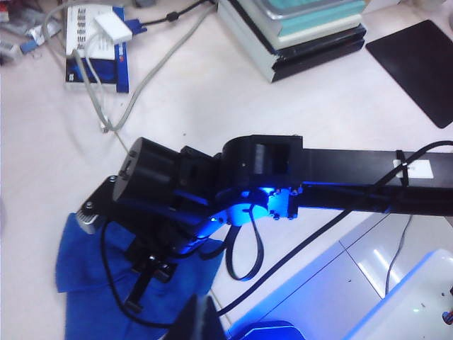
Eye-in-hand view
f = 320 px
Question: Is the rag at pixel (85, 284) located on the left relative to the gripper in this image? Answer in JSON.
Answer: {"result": true}

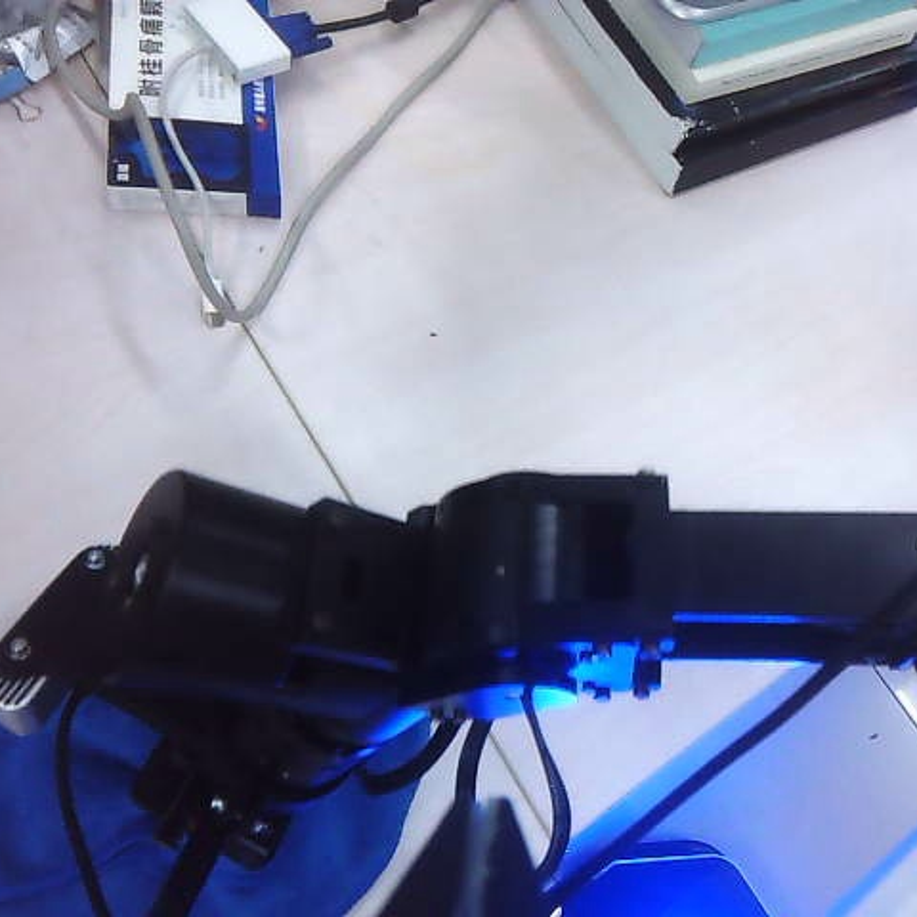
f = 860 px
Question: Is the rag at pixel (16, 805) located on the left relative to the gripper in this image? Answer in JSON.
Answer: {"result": true}

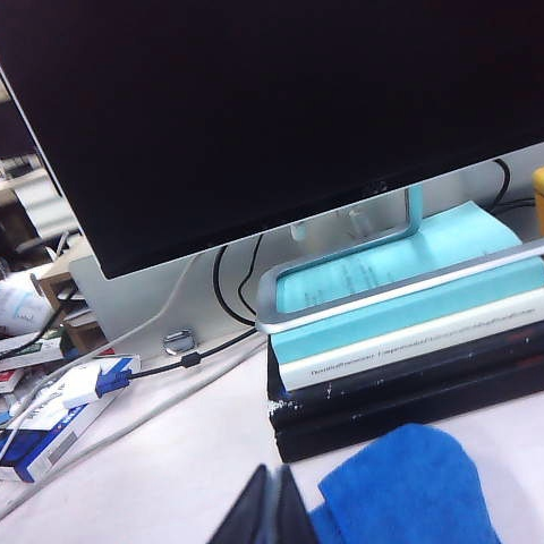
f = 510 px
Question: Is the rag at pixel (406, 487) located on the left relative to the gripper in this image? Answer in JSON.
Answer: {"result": false}

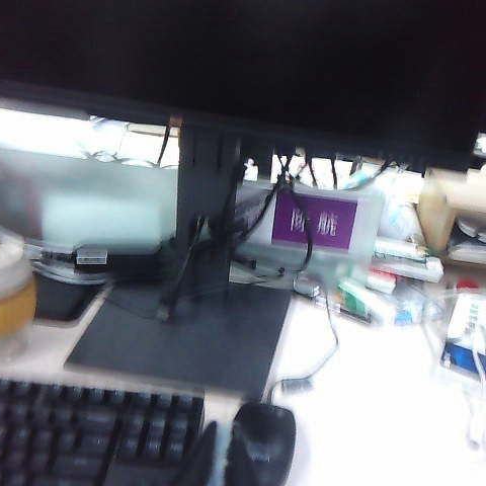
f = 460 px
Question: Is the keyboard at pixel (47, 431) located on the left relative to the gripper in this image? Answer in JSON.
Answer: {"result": true}

